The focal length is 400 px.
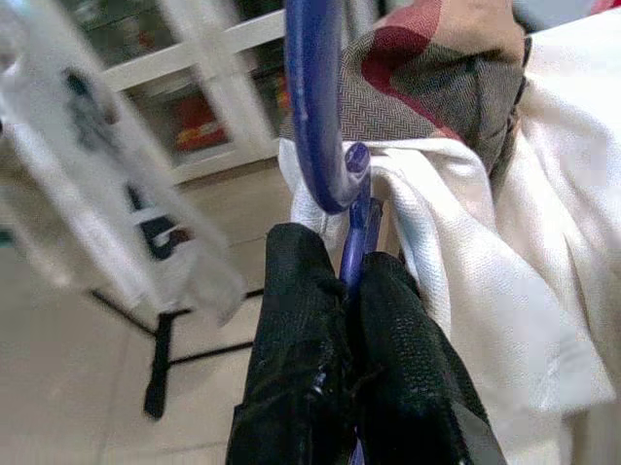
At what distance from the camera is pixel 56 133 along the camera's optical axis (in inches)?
17.75

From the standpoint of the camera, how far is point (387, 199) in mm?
104

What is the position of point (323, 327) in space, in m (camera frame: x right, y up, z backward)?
(0.002, -0.015, -0.062)

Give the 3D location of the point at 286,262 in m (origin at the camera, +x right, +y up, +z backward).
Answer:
(-0.005, -0.006, -0.077)

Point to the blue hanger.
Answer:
(320,125)

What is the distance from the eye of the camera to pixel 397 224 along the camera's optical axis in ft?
0.337

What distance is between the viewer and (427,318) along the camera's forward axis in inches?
2.70

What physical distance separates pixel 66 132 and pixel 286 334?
19.97 inches

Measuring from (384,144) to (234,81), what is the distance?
1.052 meters

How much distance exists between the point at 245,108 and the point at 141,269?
0.748 meters

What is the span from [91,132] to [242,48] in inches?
24.99

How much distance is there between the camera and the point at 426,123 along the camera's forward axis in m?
0.138

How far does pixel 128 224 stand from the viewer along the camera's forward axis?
508mm

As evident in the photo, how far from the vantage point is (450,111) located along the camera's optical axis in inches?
5.88

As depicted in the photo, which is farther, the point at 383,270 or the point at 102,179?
the point at 102,179

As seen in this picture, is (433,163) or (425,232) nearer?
(425,232)

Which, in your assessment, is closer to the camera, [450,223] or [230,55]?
[450,223]

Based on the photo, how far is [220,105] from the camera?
1.125 m
